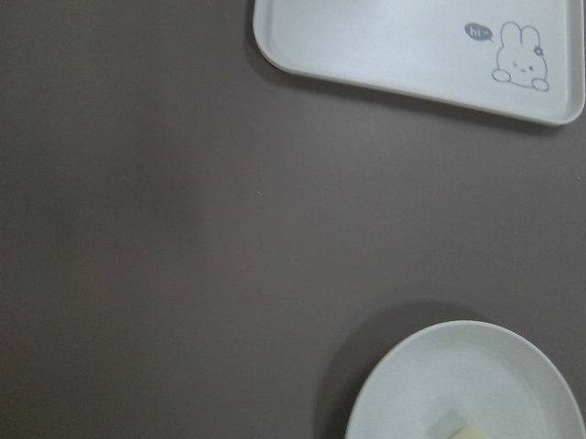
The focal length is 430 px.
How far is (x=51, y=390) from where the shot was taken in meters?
0.285

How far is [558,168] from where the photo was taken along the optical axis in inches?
15.46

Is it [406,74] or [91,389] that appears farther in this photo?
[406,74]

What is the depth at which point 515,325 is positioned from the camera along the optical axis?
0.359 metres

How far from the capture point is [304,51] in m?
0.358

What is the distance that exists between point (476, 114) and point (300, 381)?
0.908ft

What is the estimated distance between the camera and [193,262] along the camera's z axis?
0.316m

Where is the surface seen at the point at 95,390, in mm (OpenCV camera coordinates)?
(-135, 115, 290)

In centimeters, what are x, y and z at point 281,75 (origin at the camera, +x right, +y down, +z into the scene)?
(-1.0, -12.1, 35.2)

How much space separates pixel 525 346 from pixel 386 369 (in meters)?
0.118

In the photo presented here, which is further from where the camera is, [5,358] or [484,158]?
[484,158]

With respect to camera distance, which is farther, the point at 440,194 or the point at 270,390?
the point at 440,194

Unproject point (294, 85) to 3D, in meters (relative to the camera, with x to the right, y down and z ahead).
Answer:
(0.001, -0.113, 0.353)

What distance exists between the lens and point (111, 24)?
33.0 cm

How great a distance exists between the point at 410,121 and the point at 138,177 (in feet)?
0.753

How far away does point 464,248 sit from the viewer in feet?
1.186

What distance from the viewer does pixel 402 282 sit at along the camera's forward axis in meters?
0.346

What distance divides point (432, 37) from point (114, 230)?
31.8cm

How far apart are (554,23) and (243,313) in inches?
15.95

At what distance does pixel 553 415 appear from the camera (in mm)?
343

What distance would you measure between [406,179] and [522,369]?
0.591 feet
